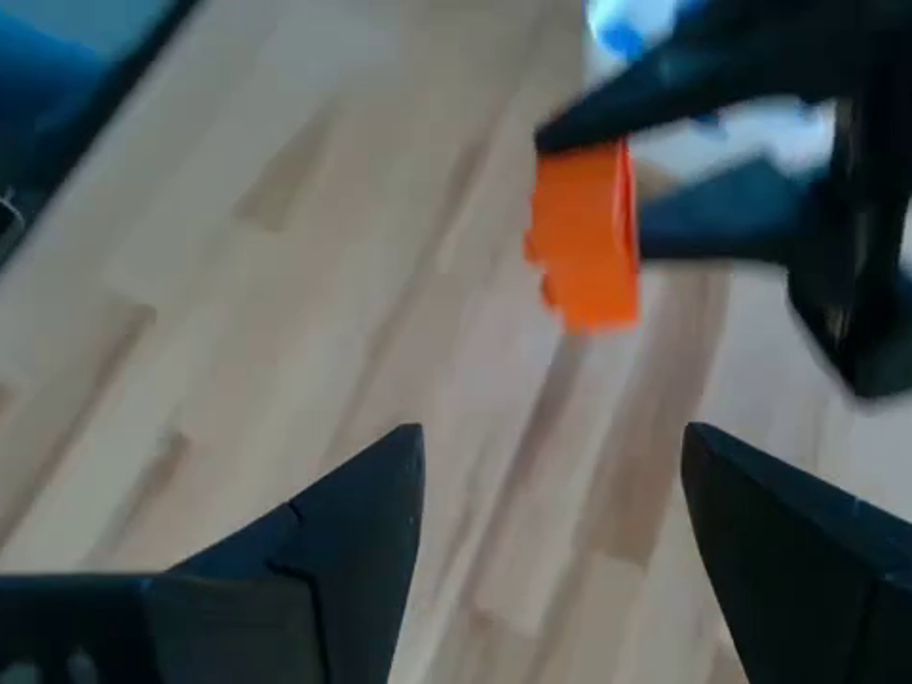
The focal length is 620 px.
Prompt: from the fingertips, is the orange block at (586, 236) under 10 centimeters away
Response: yes

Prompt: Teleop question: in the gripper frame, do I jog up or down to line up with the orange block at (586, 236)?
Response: up

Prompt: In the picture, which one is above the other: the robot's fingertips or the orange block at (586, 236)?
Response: the orange block at (586, 236)

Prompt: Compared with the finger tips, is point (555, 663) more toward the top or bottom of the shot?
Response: bottom

